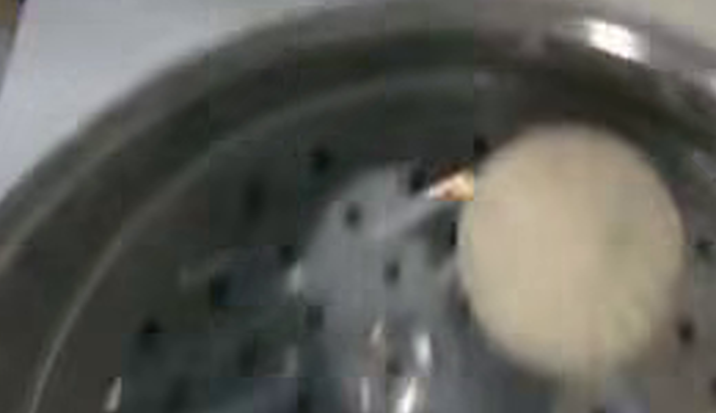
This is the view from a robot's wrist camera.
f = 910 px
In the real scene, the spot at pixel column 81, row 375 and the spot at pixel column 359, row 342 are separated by nine centimetres, point to point.
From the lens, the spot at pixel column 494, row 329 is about twenty-eight centimetres away.
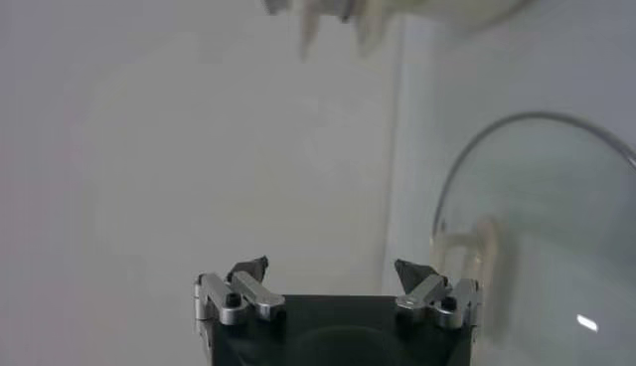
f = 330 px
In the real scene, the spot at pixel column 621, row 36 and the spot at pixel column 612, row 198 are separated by nine centimetres, point to point.
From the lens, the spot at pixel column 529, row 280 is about twenty-five centimetres away.
